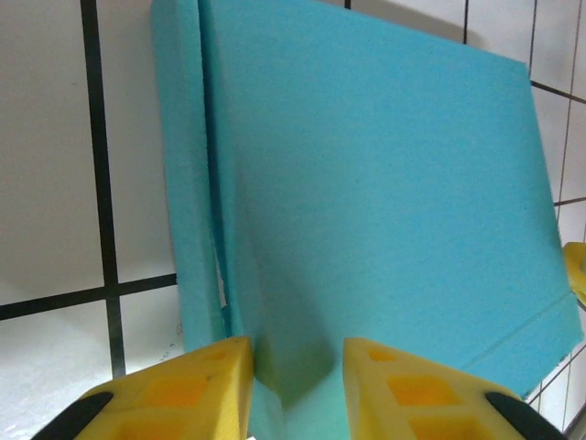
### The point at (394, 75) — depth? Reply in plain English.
Depth: 135 mm.

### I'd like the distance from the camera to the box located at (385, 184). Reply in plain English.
Somewhere near 127 mm.

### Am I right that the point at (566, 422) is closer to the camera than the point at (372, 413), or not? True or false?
false

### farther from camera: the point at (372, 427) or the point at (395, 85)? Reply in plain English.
The farther one is the point at (395, 85).

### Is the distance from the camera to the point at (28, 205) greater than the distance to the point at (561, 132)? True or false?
false

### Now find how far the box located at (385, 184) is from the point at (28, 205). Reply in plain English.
That's roughly 107 mm.

